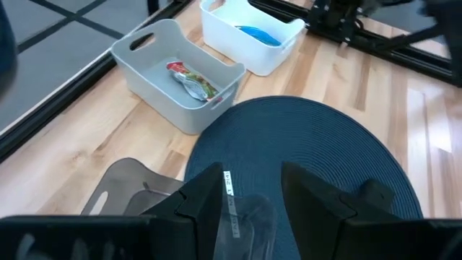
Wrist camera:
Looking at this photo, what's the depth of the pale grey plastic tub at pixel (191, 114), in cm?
33.3 cm, roughly.

